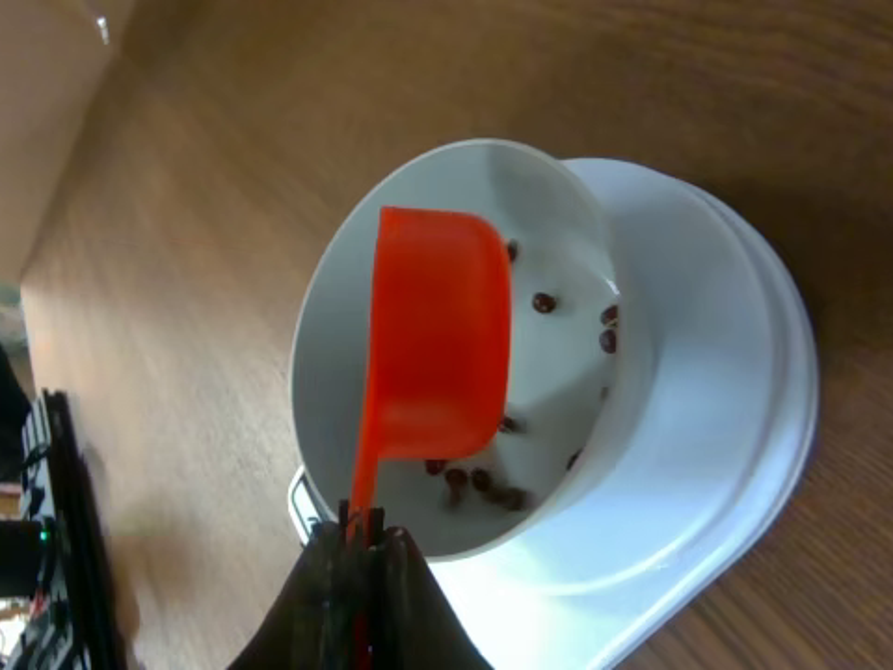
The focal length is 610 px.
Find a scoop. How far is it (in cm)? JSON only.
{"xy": [438, 335], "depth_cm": 10.8}
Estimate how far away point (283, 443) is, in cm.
35.1
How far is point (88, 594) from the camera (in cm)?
46.6
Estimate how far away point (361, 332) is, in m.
0.224
